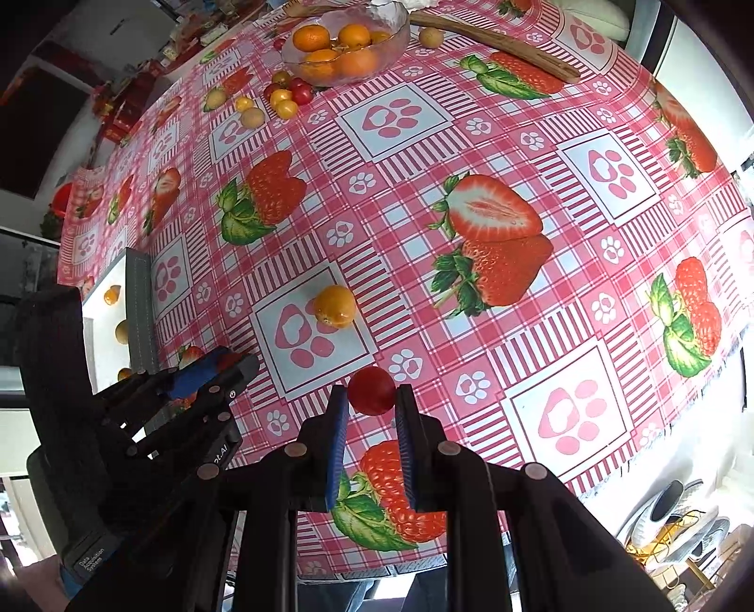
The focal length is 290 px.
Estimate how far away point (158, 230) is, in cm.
25.2
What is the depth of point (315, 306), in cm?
16.8
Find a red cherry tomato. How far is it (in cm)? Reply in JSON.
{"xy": [370, 387], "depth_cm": 11.7}
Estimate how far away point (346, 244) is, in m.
0.18
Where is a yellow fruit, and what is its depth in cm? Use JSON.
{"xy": [336, 302], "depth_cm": 16.1}
